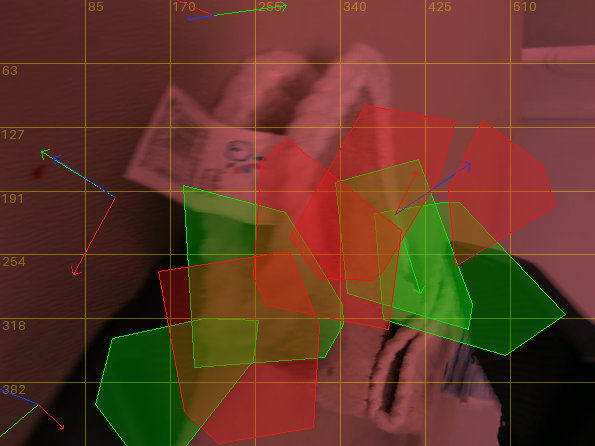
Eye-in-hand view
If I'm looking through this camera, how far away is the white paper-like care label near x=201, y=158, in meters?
It's roughly 0.082 metres from the lens.
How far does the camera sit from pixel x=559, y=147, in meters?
Estimated at 0.824 metres.
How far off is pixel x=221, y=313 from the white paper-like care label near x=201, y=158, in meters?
Approximately 0.035 metres.
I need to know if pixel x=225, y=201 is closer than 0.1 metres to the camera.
yes
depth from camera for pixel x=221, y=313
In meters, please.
0.073 metres from the camera.
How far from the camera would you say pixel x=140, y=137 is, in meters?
The camera is 0.073 metres from pixel x=140, y=137.
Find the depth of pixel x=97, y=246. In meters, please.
Around 0.073 metres.
